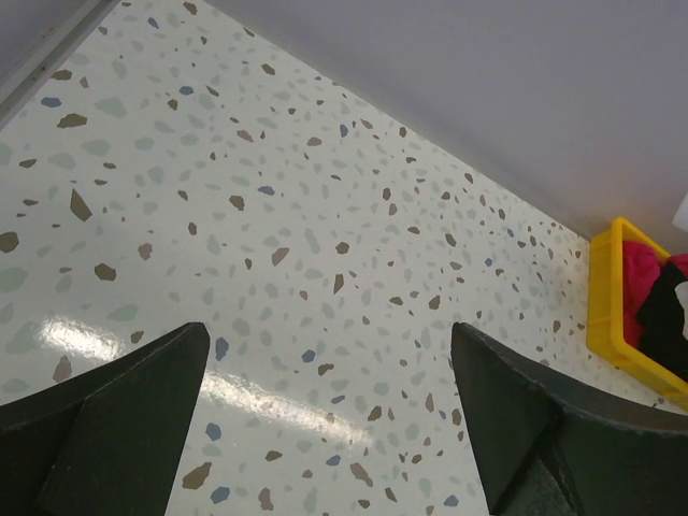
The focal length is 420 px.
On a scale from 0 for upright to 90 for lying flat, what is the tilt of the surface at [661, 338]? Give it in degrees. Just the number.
19
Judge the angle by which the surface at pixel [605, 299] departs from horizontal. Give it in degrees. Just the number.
77
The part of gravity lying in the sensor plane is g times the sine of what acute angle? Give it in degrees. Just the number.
34
